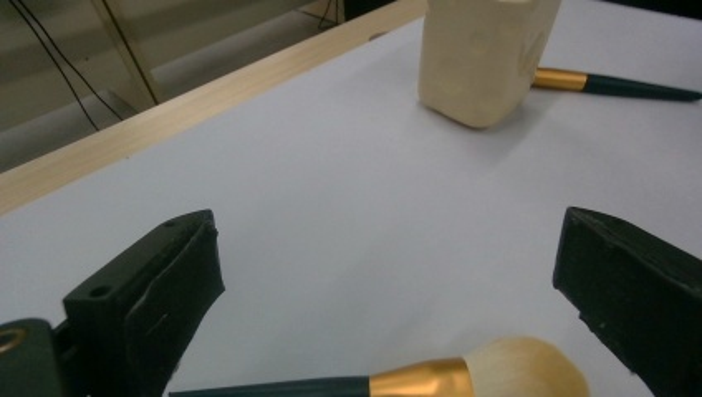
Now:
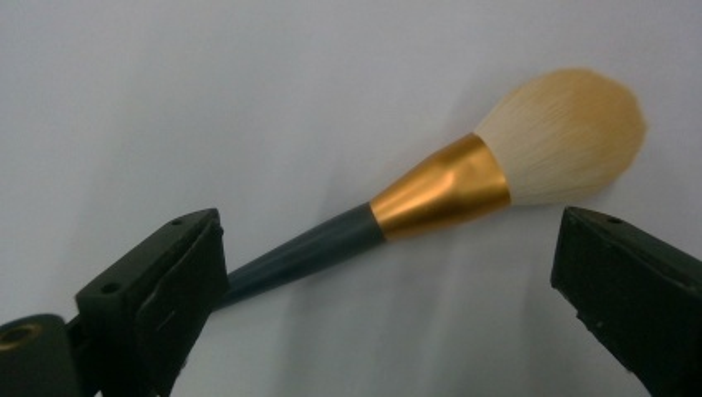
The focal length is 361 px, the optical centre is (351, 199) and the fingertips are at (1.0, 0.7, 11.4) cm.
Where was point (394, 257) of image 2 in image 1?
out of view
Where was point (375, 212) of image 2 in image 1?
[370, 385]
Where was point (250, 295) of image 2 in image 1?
out of view
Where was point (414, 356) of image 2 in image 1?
out of view
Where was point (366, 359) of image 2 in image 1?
out of view
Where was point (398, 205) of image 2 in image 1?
[389, 388]
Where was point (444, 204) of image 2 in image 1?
out of view
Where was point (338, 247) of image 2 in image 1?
out of view
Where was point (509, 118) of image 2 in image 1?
[488, 356]
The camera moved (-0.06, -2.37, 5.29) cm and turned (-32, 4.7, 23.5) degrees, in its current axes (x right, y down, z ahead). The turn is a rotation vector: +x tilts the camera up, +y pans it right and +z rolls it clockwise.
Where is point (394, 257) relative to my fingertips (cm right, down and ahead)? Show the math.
Match in image 1: out of view, so can't triangulate
Depth ≈ 14.4 cm
Right of the camera = (x − centre x) × depth ÷ focal length = (394 − 351) × 14.4 ÷ 361 = 1.7 cm
Down from the camera = (y − centre y) × depth ÷ focal length = (257 − 199) × 14.4 ÷ 361 = 2.3 cm
Offset = (right, down, depth) − fingertips = (1.7, 2.3, 14.4) − (1.0, 0.7, 11.4) = (0.7, 1.6, 3.0) cm
Between the fingers? no
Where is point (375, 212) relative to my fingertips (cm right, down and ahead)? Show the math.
Match in image 1: (370, 385)
Lens distortion: small
With the camera's turn undone = (370, 385) rotated by (32, -4.7, -23.5) degrees = (366, 159)
Shift in y = 159 − 212 = -53 px
Pixels from centre = 159 − 199 = -40 px
Depth = (focal length × move down − pixels from centre × move ahead) ÷ shift = (361 × (-2.37) − (-40) × 5.29) ÷ (-53) = (-855.57 − (-211.6)) ÷ (-53) = -643.97 ÷ (-53) = 12.2 cm
Right of the camera = (x − centre x) × depth ÷ focal length = (375 − 351) × 12.2 ÷ 361 = 0.8 cm
Down from the camera = (y − centre y) × depth ÷ focal length = (212 − 199) × 12.2 ÷ 361 = 0.4 cm
Offset = (right, down, depth) − fingertips = (0.8, 0.4, 12.2) − (1.0, 0.7, 11.4) = (-0.2, -0.3, 0.8) cm
Between the fingers? maybe
